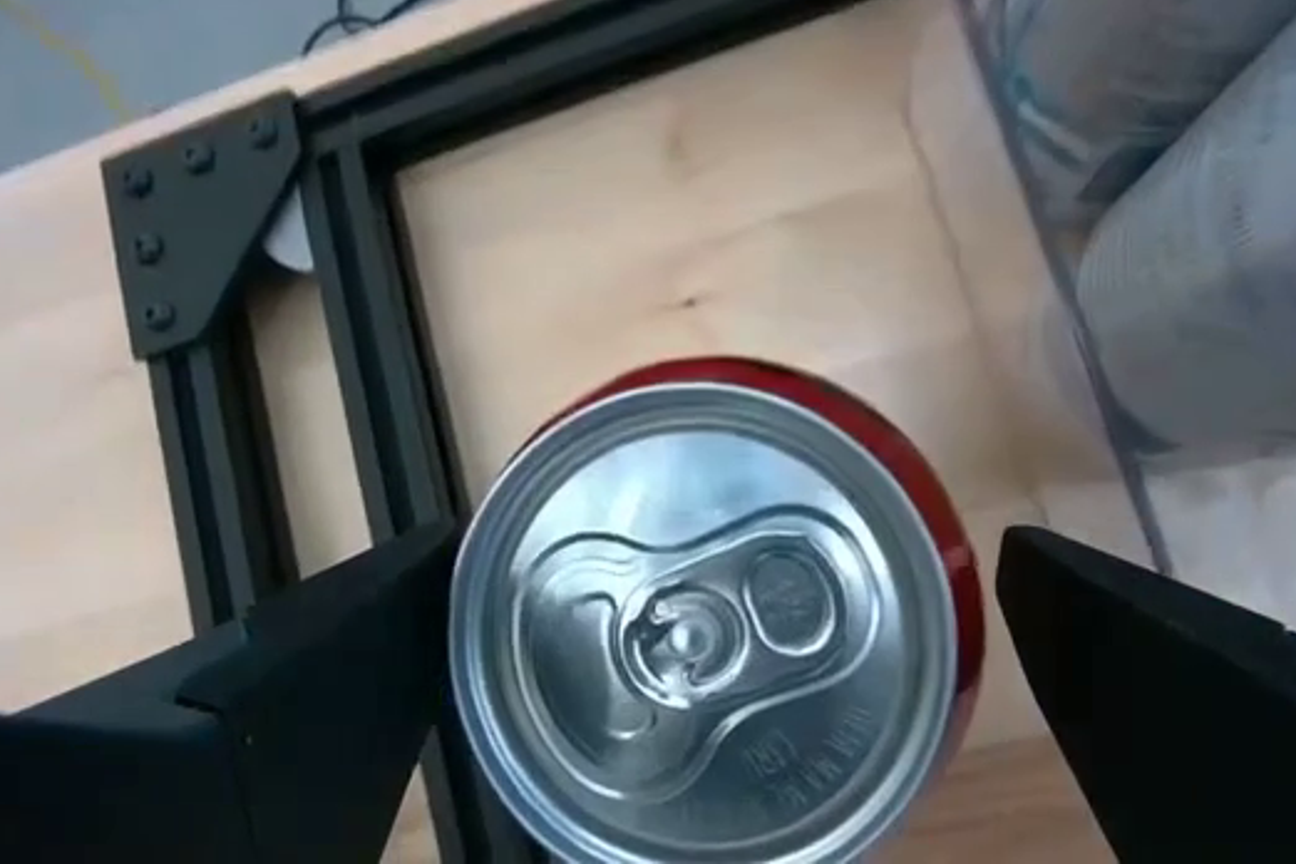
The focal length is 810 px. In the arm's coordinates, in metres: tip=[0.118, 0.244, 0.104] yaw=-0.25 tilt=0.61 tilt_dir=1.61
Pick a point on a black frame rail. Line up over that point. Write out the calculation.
Black frame rail: pixel (361, 343)
Where the gripper would land: (738, 565)
Offset right in the image ≈ -0.107 m
Offset up in the image ≈ 0.063 m
Image right, in the arm's axes = (cos(yaw), sin(yaw)) = (cos(-0.25), sin(-0.25)) = (0.969, -0.247)
Image up, in the arm's axes = (-sin(yaw), cos(yaw)) = (0.247, 0.969)
Move = offset right * image right + offset up * image up = -0.107 * (0.969, -0.247) + 0.063 * (0.247, 0.969) = (-0.088, 0.087) m
Target = tip + move = (0.118, 0.244) + (-0.088, 0.087) = (0.030, 0.331) m
Distance to move = sqrt((-0.088)^2 + 0.087^2) = 0.124 m
Already lined up (within 0.02 m)? 0.124 >= 0.02, so no
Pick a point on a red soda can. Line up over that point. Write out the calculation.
Red soda can: pixel (706, 641)
Where the gripper would land: (738, 565)
Offset right in the image ≈ -0.001 m
Offset up in the image ≈ -0.009 m
Image right, in the arm's axes = (cos(yaw), sin(yaw)) = (cos(-0.25), sin(-0.25)) = (0.969, -0.247)
Image up, in the arm's axes = (-sin(yaw), cos(yaw)) = (0.247, 0.969)
Move = offset right * image right + offset up * image up = -0.001 * (0.969, -0.247) + (-0.009) * (0.247, 0.969) = (-0.003, -0.008) m
Target = tip + move = (0.118, 0.244) + (-0.003, -0.008) = (0.115, 0.236) m
Distance to move = sqrt((-0.003)^2 + (-0.008)^2) = 0.009 m
Already lined up (within 0.02 m)? 0.009 < 0.02, so yes
